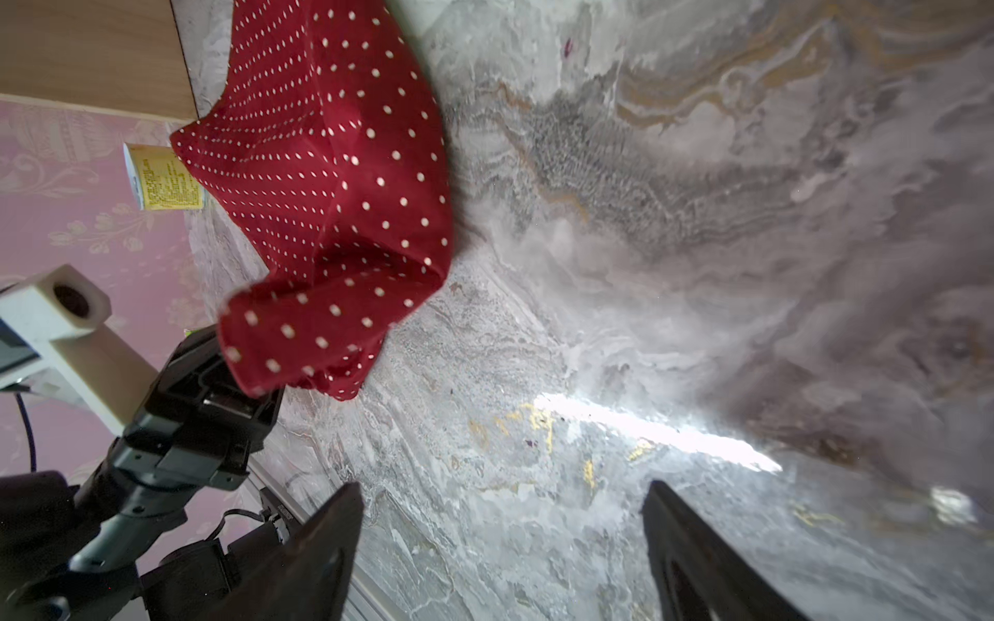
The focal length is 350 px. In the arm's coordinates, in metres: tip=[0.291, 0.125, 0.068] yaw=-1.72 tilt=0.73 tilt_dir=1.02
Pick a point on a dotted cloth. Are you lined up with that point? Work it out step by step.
Dotted cloth: pixel (316, 149)
Spot straight below the gripper: (596, 413)
Offset right in the picture ~ -0.172 m
Offset up in the picture ~ 0.112 m
Picture right, in the arm's axes = (cos(yaw), sin(yaw)) = (cos(-1.72), sin(-1.72)) = (-0.149, -0.989)
Picture up, in the arm's axes = (-sin(yaw), cos(yaw)) = (0.989, -0.149)
Move = offset right * picture right + offset up * picture up = -0.172 * (-0.149, -0.989) + 0.112 * (0.989, -0.149) = (0.136, 0.153) m
Goal = tip + move = (0.291, 0.125) + (0.136, 0.153) = (0.427, 0.278) m
Distance to move = sqrt(0.136**2 + 0.153**2) = 0.205 m
Lined up (within 0.02 m)? 0.205 >= 0.02, so no
